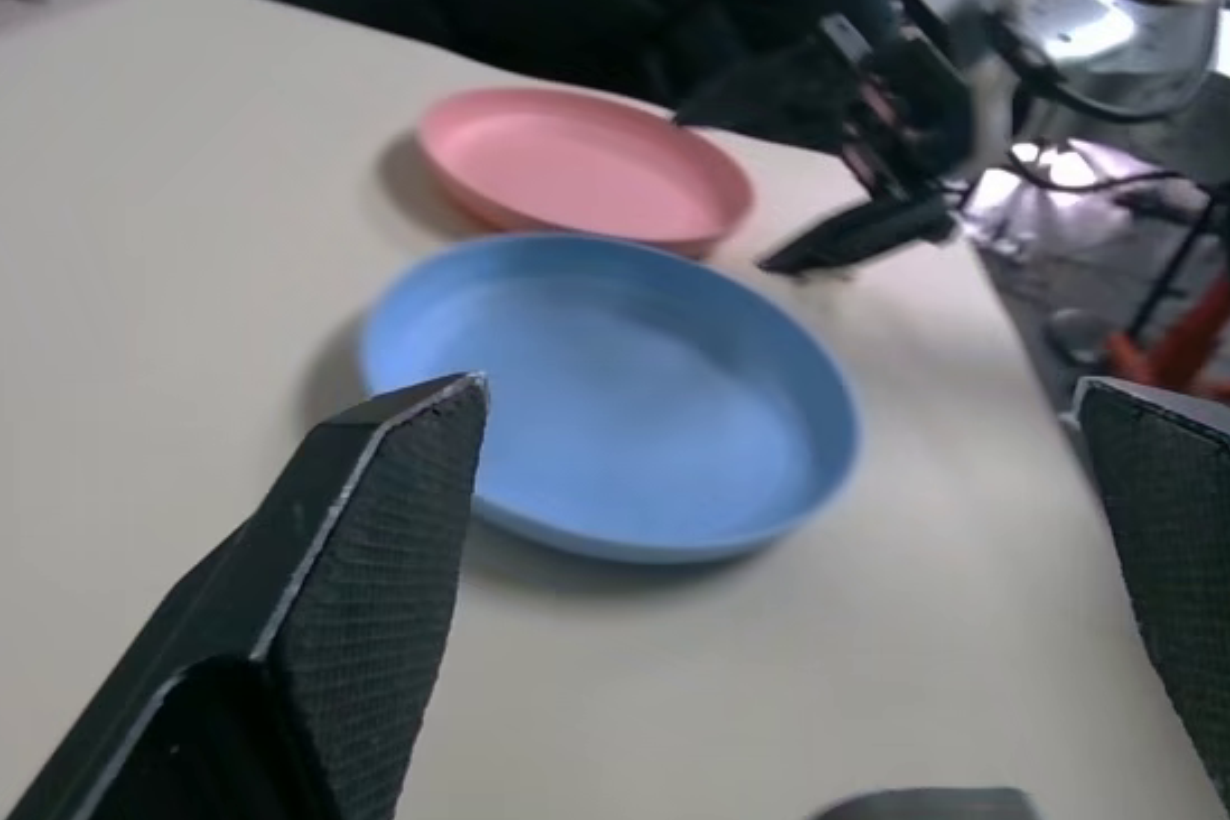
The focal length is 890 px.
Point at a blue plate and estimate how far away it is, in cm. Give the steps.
Location: (671, 426)
Endpoints: (368, 320), (844, 479)
Size in the image = sqrt((844 - 368)^2 + (479 - 320)^2) = 502 px
True size: about 18.0 cm
Distance from the camera = focal length * true size / size in the image = 890 * 18.0 / 502 = 31.9 cm
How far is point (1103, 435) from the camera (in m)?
0.100
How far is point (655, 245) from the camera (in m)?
0.435
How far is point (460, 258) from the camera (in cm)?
36.6
